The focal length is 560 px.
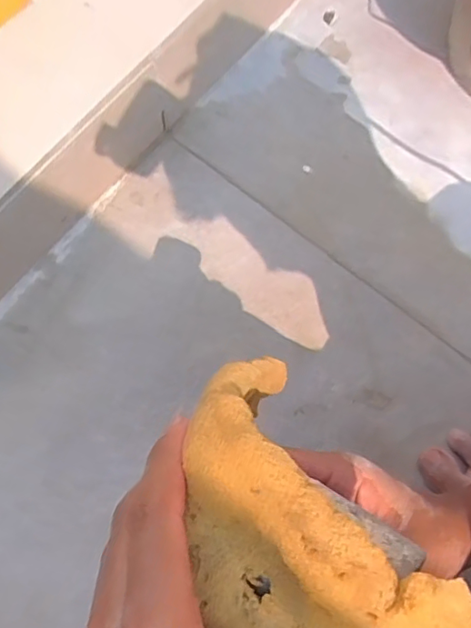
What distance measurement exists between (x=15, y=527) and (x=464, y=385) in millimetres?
461

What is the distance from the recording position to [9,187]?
0.53 meters

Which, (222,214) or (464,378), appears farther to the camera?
(222,214)

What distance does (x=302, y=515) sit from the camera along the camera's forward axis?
0.494 feet

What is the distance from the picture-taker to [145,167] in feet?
2.15

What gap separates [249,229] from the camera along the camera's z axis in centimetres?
63.1

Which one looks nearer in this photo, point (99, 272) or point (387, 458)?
point (387, 458)

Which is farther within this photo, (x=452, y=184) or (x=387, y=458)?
(x=452, y=184)

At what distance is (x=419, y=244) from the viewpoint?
0.63 metres

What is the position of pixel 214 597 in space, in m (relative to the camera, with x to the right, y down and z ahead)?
(-0.008, 0.102, 0.183)

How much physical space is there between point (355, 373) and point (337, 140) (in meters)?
0.27

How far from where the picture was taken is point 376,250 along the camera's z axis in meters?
0.62

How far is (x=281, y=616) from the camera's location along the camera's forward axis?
0.17 m

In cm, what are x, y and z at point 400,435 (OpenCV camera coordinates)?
(16.3, 12.2, 53.6)

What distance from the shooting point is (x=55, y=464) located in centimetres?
52.5

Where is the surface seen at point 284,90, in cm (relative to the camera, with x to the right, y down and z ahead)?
(5.6, -23.5, 71.5)

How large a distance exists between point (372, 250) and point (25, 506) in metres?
0.44

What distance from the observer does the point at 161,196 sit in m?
0.65

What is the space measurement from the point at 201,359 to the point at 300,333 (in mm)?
105

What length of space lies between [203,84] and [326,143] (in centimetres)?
14.5
